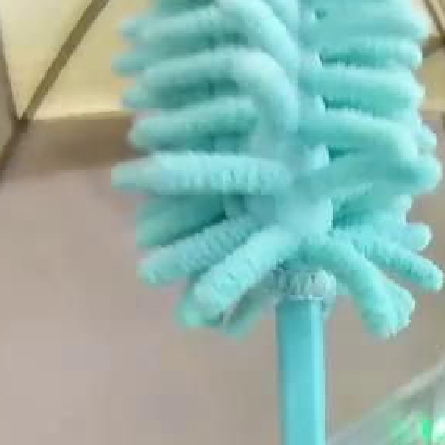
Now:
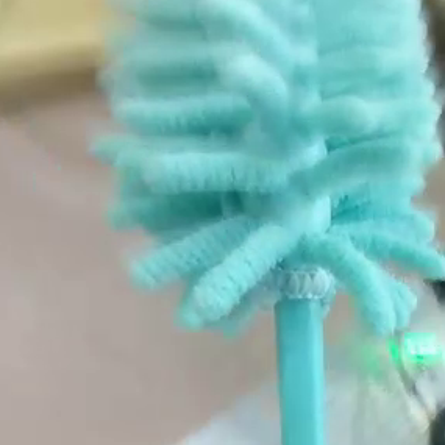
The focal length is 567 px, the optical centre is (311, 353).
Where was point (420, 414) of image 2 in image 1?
out of view
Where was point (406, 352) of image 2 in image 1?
[436, 431]
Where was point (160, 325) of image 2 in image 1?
[208, 384]
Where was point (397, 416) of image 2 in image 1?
out of view
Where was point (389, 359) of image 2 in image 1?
[418, 436]
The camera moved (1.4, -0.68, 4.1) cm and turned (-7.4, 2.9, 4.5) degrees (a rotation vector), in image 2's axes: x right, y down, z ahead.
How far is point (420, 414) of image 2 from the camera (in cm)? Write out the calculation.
Match in image 1: out of view, so can't triangulate
Depth by eye ≈ 120.6 cm
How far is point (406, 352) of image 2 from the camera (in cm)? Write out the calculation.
Match in image 1: (436, 431)
Lens distortion: small
Without the rotation = (436, 431) rotated by (7.4, -2.9, -4.5) degrees = (408, 348)
Disparity in y = 348 - 352 = -4 px, too small to triangulate
Depth by eye ≈ 115.8 cm
